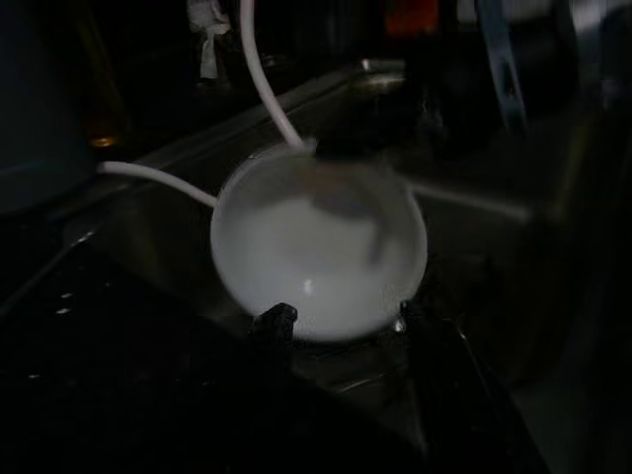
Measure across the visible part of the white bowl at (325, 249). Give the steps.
Physical size ≈ 13.8 cm
Opposite edges: (212, 224), (423, 271)
Apparent size = √((423 − 212)² + (271 − 224)²) = 216 px
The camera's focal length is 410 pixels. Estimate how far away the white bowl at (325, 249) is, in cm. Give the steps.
Distance = focal length × physical size / apparent size = 410 × 13.8 / 216 = 26.2 cm
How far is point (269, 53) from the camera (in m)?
0.531
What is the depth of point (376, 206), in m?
0.275
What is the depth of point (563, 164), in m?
0.503
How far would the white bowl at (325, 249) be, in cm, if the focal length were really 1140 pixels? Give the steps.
Distance = focal length × physical size / apparent size = 1140 × 13.8 / 216 = 72.8 cm
